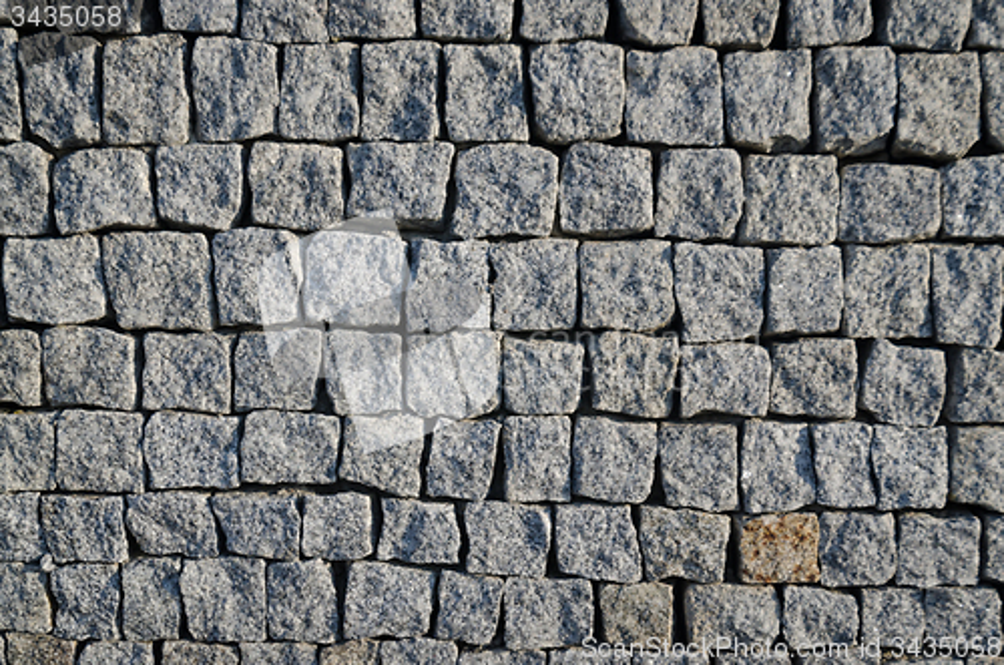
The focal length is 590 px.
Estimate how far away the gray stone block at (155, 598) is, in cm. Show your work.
Edges: (151, 558), (151, 639)
Real size ≈ 38.3 cm
Apparent size = 639 − 558 = 81 px
Depth = focal length × real size / apparent size = 590 × 38.3 / 81 = 279.0 cm
